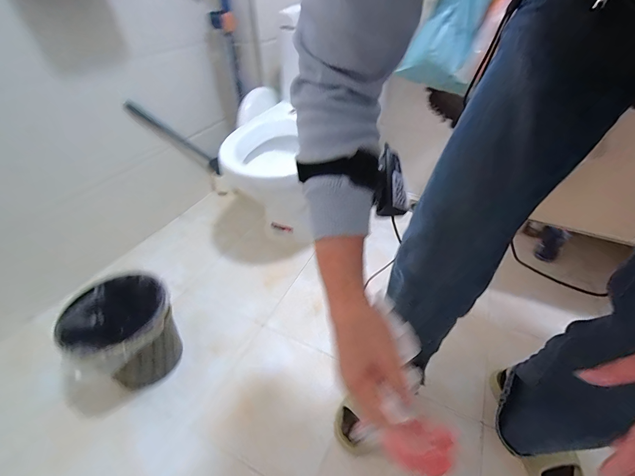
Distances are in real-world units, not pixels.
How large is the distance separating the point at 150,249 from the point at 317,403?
0.823 meters

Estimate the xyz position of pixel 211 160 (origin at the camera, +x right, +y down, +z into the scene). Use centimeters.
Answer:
(-49.7, -36.7, 141.1)

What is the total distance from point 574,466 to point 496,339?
0.314 meters

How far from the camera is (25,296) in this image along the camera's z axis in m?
0.921

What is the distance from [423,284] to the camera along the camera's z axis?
0.453m

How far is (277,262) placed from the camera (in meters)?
1.112

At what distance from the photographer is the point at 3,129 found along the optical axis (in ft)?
2.420

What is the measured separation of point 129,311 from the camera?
0.731 meters

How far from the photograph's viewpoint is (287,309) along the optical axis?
94.9 cm

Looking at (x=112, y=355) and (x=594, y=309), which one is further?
(x=594, y=309)

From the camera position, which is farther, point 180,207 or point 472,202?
point 180,207

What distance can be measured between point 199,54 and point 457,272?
4.243 ft

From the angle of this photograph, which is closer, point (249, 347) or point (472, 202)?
point (472, 202)

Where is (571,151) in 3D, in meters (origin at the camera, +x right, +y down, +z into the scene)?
(0.327, -0.111, 0.385)

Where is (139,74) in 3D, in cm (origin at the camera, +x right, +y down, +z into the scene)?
(-60.6, -55.6, 101.8)

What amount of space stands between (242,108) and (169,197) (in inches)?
19.42

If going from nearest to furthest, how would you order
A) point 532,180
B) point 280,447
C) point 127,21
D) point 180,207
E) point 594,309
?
point 532,180, point 280,447, point 594,309, point 127,21, point 180,207

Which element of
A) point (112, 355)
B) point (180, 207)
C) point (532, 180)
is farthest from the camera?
point (180, 207)

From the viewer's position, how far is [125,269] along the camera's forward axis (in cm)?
105.0

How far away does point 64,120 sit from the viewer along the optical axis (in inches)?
33.65

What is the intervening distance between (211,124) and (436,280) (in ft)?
4.172

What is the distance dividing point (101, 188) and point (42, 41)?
17.77 inches

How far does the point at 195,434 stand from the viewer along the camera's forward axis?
26.52 inches
